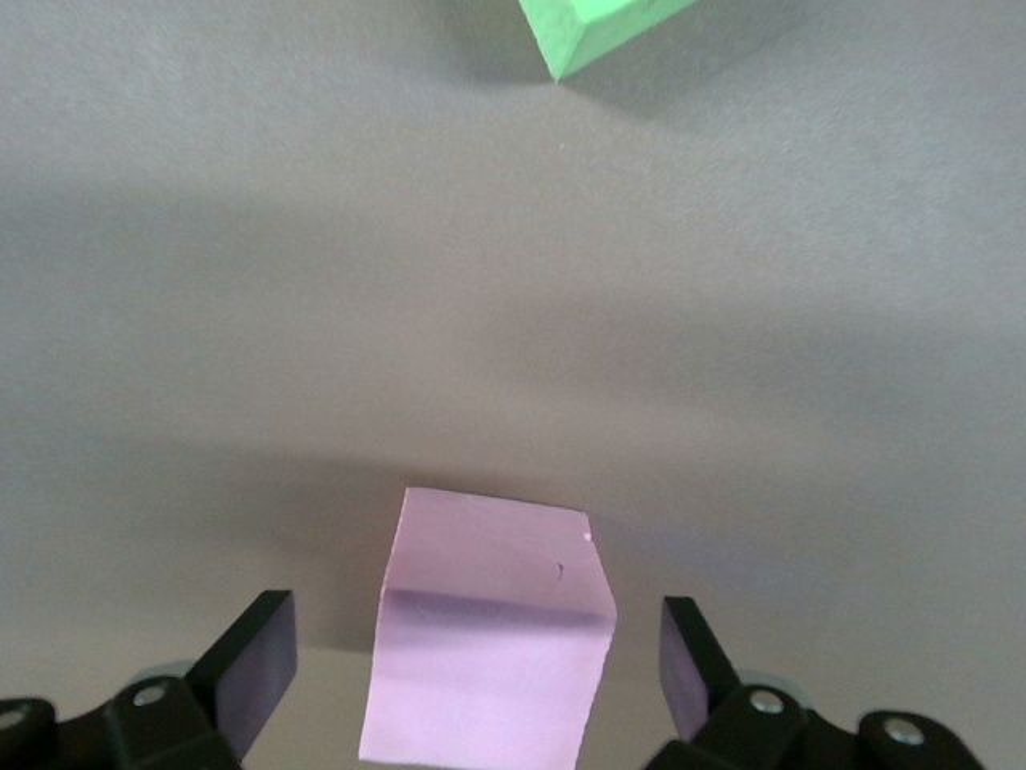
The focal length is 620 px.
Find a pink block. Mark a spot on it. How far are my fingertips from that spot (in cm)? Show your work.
Where the fingertips would meet: at (479, 627), depth ≈ 16.4 cm
Pink block: at (497, 613), depth ≈ 15.8 cm
Forward = object depth - fingertip depth = 15.8 - 16.4 = -0.6 cm
Right of the fingertips ≈ 0.5 cm
Down from the fingertips ≈ -0.6 cm
Total distance = √(forward² + right² + down²) = √((-0.6)² + 0.5² + (-0.6)²) = 1.0 cm
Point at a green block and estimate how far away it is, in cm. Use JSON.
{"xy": [574, 31], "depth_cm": 13.6}
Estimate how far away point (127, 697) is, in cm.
10.3
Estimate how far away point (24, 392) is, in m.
0.198
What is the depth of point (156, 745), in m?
0.088
